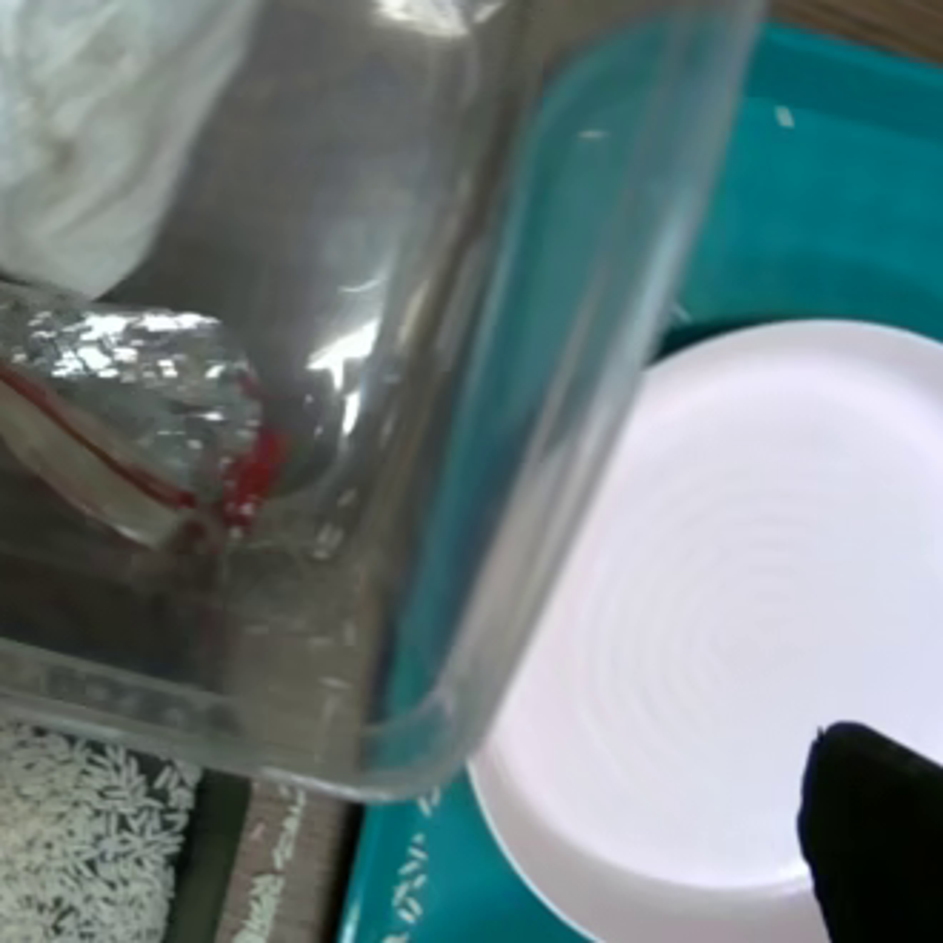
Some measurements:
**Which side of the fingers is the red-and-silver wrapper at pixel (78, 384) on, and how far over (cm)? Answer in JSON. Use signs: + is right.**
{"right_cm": -7}

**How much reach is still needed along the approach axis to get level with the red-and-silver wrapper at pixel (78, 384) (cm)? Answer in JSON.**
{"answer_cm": 13}

